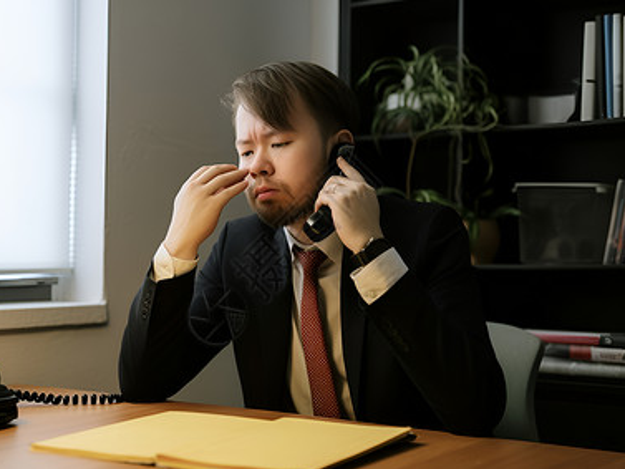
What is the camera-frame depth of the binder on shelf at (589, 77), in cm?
274.2
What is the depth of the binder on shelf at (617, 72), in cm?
267.8
